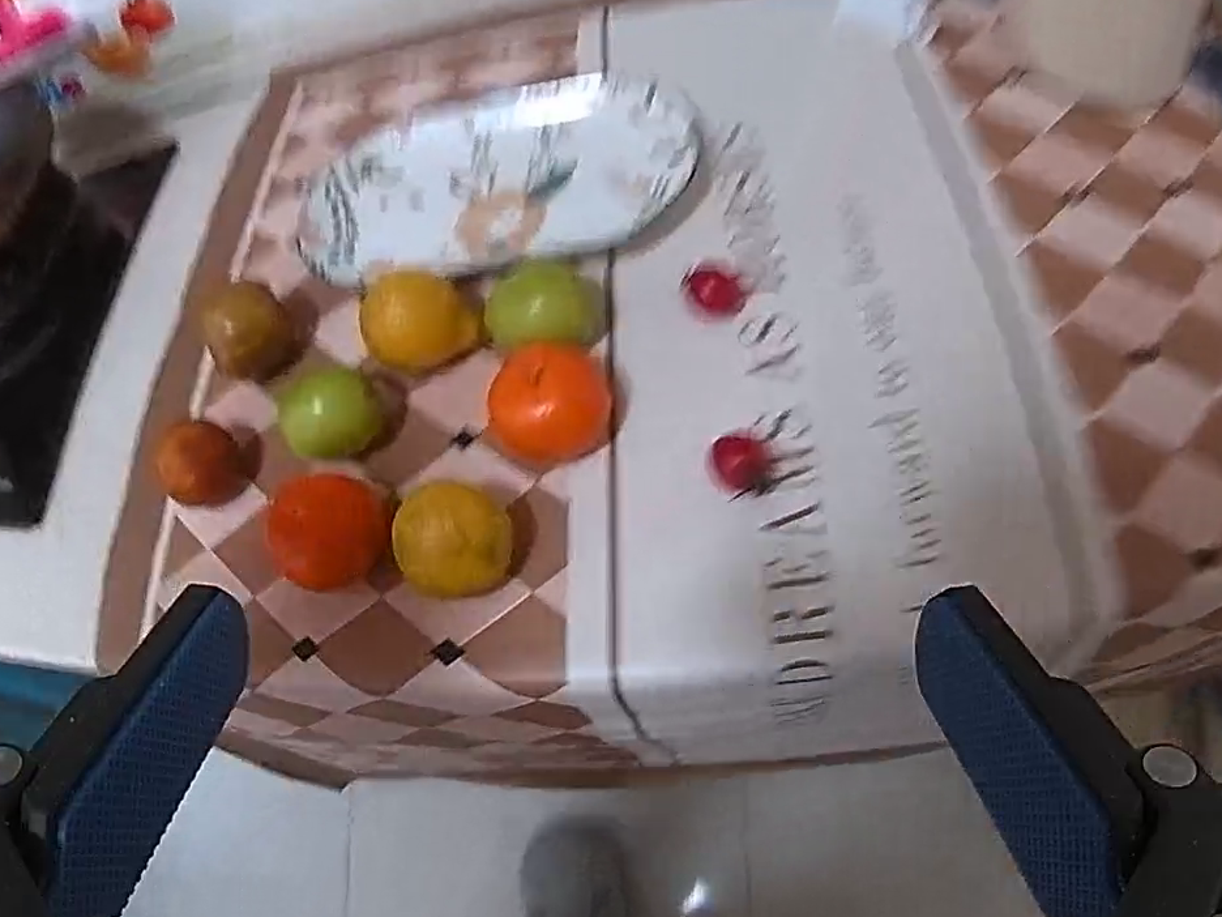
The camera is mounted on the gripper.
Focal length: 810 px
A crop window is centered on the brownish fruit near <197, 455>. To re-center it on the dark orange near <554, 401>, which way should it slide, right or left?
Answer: right
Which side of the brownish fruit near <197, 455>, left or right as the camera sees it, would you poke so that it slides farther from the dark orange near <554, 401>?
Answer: right
